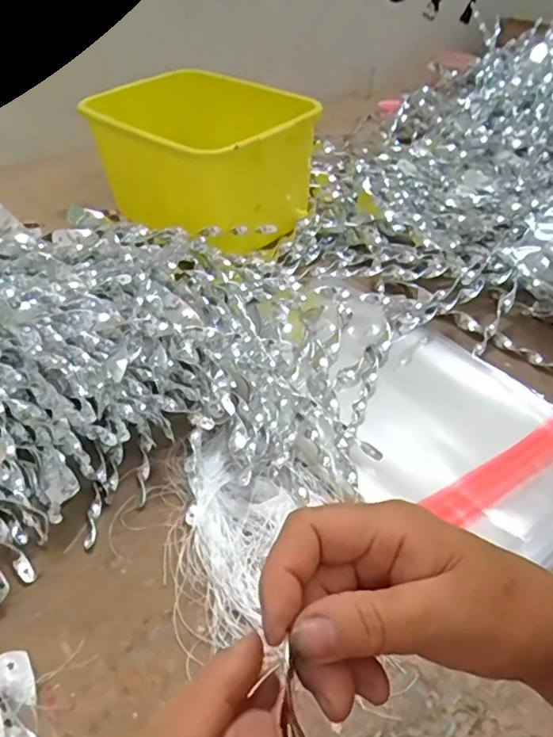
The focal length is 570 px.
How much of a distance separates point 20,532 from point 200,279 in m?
0.370

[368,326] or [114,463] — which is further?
[368,326]

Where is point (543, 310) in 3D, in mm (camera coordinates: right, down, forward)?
(357, -78, 762)

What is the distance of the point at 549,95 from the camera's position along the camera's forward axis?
1.150m

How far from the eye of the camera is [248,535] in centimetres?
47.4

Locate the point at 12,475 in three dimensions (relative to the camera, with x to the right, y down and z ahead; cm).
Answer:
(-22.8, 9.3, 49.3)

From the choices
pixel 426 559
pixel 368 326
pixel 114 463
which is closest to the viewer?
pixel 426 559

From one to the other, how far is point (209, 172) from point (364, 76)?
1.235 m

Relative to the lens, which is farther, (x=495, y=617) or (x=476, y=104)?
(x=476, y=104)

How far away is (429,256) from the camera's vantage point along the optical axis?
81.9cm

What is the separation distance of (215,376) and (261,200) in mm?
340

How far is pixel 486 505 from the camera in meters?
0.501

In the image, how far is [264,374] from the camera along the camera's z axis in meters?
0.564

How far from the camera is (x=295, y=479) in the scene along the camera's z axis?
0.513 meters

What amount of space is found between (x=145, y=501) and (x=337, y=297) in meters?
0.367

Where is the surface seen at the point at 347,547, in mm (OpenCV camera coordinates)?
(27, 68, 216)

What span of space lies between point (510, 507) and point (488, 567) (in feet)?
1.035

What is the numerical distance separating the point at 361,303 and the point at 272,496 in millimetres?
323

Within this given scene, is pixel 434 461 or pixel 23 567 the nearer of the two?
pixel 23 567

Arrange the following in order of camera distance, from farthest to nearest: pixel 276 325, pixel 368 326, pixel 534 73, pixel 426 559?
pixel 534 73, pixel 368 326, pixel 276 325, pixel 426 559

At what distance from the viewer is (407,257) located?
0.803m

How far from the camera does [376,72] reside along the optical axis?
1.717 meters

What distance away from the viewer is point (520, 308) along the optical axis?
749 millimetres
